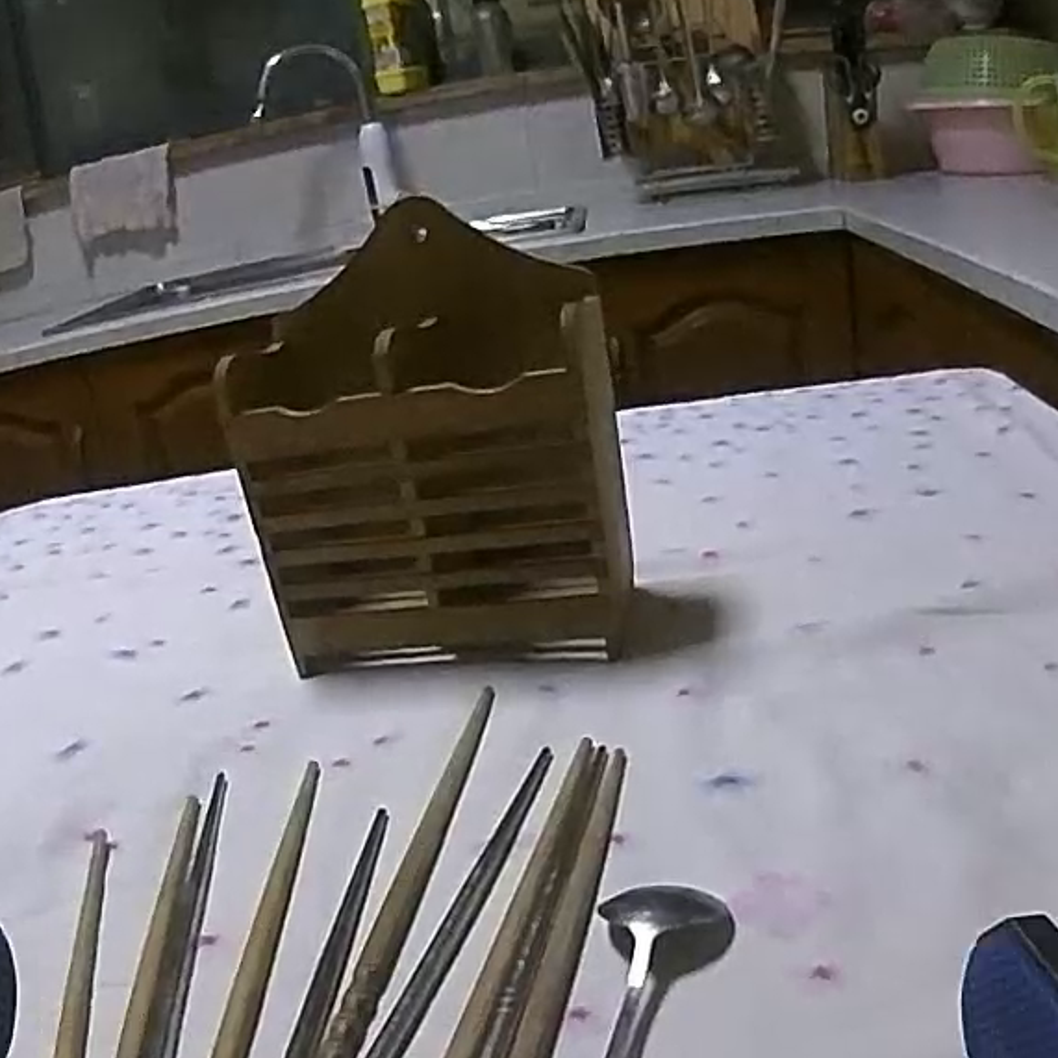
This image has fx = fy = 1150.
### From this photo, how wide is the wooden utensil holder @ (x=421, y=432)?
0.152m

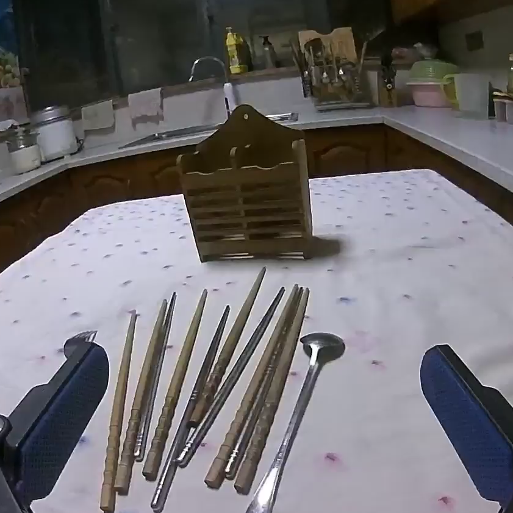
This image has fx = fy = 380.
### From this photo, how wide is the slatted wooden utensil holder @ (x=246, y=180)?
0.151m

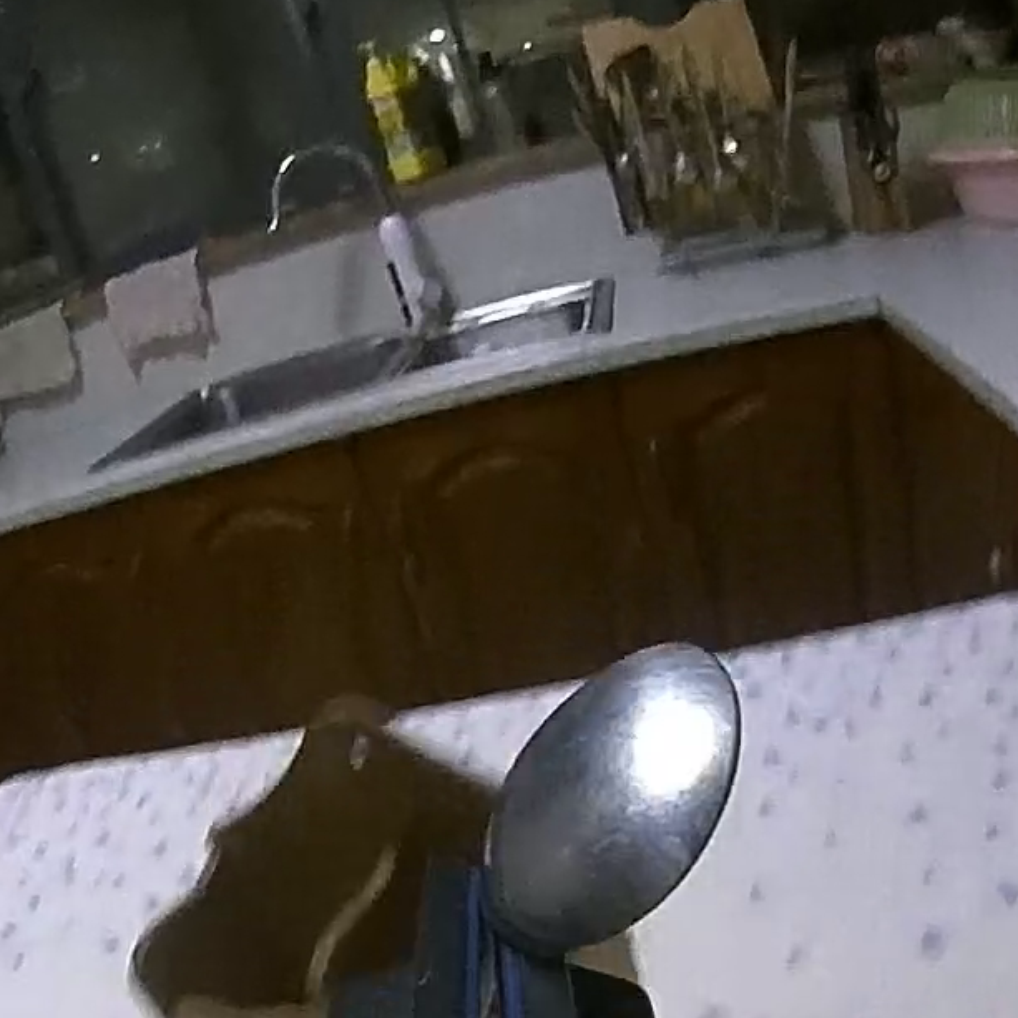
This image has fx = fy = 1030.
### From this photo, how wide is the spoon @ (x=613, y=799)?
0.036m

